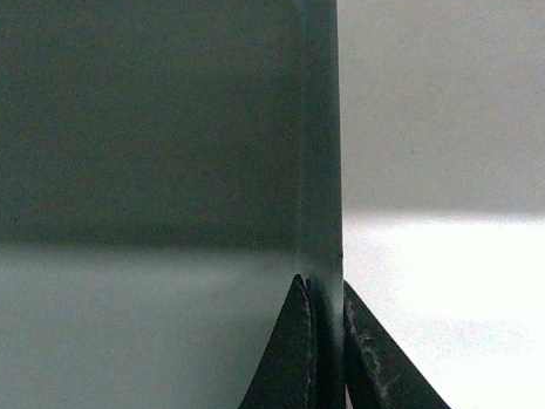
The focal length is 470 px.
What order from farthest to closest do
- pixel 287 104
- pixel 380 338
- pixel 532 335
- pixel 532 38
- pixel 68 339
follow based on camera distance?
pixel 532 38
pixel 532 335
pixel 287 104
pixel 68 339
pixel 380 338

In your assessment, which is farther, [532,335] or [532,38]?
[532,38]

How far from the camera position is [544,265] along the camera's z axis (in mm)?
203

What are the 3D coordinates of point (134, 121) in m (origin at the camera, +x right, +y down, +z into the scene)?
(-0.040, -0.024, 0.132)

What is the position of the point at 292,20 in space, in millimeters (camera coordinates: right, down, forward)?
(6, -58, 143)

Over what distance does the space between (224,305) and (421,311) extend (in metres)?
0.116

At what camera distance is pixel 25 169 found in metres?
0.127

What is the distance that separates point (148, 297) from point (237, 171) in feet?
0.127

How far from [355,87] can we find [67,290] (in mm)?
191

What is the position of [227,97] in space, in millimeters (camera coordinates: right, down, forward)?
(-13, -31, 133)

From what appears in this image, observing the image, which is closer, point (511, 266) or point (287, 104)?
point (287, 104)

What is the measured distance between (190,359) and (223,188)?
0.141ft

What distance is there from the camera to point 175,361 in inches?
4.08

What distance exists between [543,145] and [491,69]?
54mm

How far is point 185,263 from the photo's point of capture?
0.116 metres

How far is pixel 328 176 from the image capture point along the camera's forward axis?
0.357 feet

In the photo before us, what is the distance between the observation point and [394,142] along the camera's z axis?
0.775 feet

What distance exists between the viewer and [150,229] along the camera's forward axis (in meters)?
0.121

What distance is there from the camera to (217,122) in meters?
0.130

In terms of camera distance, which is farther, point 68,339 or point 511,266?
point 511,266

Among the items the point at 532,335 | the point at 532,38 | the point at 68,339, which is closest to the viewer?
the point at 68,339

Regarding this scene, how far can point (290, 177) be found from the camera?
120 millimetres
